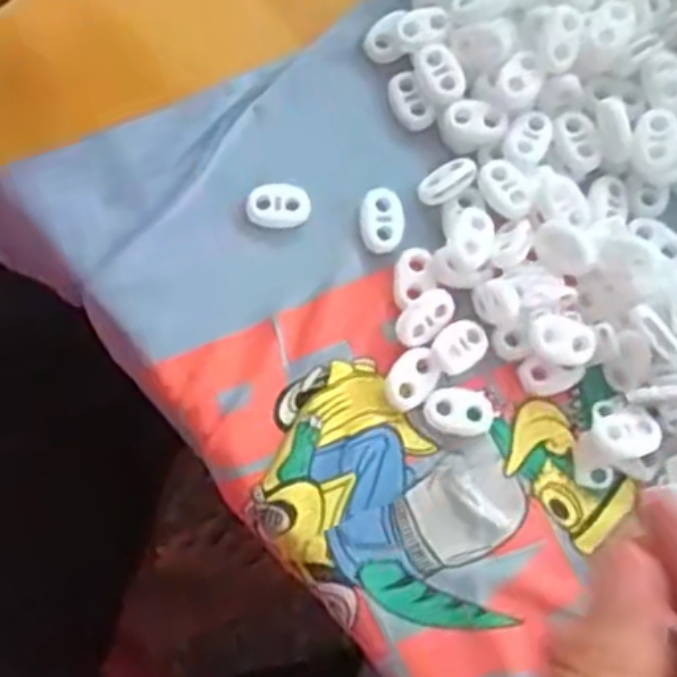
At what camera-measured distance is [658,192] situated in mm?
330

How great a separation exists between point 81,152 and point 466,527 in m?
0.190

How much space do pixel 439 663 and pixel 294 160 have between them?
0.179 metres

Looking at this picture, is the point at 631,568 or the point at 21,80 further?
the point at 21,80

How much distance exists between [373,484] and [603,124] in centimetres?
14.7

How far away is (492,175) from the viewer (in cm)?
32.6

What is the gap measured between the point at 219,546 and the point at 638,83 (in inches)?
23.04

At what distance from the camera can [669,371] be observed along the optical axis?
1.000ft

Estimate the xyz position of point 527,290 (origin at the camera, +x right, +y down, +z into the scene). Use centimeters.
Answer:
(6.3, -1.6, 31.5)

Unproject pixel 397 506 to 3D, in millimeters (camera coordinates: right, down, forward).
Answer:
(19, 56, 309)

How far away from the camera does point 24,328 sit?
44.6 centimetres

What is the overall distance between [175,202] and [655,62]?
0.174 meters

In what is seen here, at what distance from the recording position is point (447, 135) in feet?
1.095

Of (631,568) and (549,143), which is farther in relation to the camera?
(549,143)

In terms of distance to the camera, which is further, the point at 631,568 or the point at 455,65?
the point at 455,65

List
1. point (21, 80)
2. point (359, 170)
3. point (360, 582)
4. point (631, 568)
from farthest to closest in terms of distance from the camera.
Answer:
point (21, 80), point (359, 170), point (360, 582), point (631, 568)

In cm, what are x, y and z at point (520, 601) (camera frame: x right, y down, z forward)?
(5.8, 8.5, 30.2)

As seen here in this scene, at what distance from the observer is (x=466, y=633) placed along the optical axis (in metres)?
0.300

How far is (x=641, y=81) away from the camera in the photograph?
1.078 ft

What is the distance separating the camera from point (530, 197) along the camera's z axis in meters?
0.324

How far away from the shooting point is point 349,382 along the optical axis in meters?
0.318

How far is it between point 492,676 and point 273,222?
0.548 ft

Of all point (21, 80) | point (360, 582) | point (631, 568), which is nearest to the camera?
point (631, 568)
